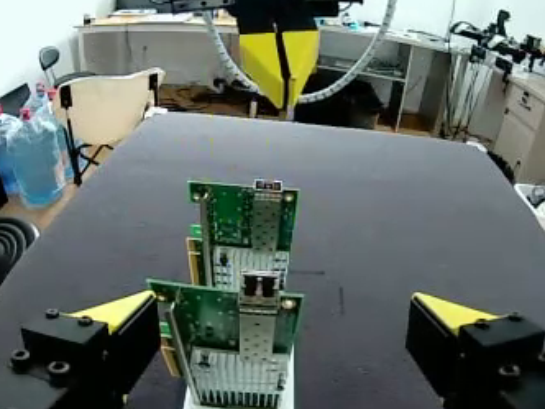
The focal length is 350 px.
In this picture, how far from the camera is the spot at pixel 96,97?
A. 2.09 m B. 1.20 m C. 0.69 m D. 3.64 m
B.
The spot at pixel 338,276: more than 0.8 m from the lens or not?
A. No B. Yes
A.
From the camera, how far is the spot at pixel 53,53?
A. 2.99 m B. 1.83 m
B.
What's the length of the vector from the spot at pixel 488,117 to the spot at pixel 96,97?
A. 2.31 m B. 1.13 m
A.
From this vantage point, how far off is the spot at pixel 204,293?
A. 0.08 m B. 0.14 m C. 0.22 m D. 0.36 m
B.
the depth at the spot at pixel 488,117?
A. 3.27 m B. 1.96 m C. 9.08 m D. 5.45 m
B.
